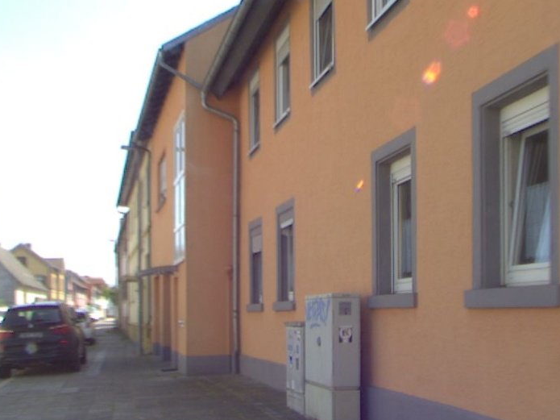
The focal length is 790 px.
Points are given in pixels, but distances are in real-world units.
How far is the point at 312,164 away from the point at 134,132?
14.7 metres

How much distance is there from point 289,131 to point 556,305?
767 cm

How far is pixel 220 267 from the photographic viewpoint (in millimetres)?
16330

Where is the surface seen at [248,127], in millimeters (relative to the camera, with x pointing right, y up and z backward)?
(-612, 1525, -15793)

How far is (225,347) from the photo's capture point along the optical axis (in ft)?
52.9

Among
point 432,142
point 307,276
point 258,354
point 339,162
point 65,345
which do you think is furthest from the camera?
point 65,345

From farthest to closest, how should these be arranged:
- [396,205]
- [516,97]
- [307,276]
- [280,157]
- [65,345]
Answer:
[65,345] > [280,157] > [307,276] > [396,205] > [516,97]

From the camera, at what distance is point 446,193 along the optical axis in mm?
6906

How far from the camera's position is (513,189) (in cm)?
636

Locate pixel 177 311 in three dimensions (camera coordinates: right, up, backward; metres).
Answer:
(-2.41, -2.29, -18.45)

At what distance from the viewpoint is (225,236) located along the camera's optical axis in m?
16.4

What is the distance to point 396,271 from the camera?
8.56 metres

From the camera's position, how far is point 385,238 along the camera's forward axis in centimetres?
856

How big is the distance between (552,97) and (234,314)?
11.4 metres

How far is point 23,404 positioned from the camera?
11.9 metres

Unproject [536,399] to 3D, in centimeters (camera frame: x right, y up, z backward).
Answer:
(176, -125, -534)

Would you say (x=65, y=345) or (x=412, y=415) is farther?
(x=65, y=345)

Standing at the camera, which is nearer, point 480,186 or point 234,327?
point 480,186

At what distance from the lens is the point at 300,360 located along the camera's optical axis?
961 cm

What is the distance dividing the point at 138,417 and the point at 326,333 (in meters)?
2.85

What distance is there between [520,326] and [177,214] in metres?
13.8

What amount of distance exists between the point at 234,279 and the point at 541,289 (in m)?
11.1
